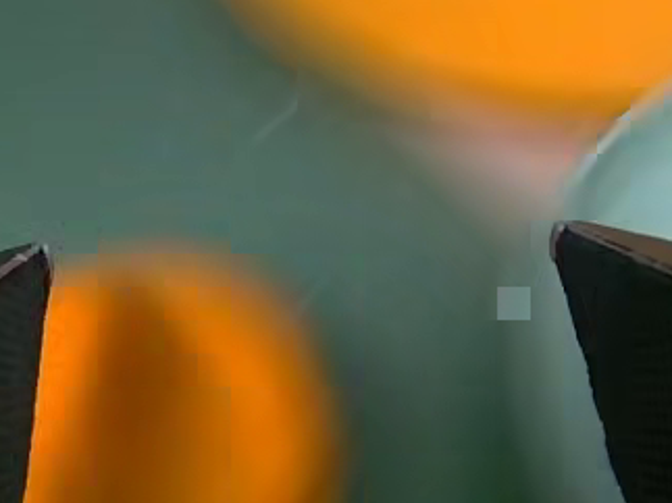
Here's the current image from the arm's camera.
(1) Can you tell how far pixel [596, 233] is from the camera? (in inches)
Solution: 4.0 in
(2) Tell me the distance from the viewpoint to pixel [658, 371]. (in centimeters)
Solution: 8.5 cm
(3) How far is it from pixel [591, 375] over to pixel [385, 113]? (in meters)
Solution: 0.139 m
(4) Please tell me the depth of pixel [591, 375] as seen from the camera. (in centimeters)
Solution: 9.9 cm
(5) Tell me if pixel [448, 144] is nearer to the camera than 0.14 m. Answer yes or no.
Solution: No
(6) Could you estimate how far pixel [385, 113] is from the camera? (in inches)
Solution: 8.9 in
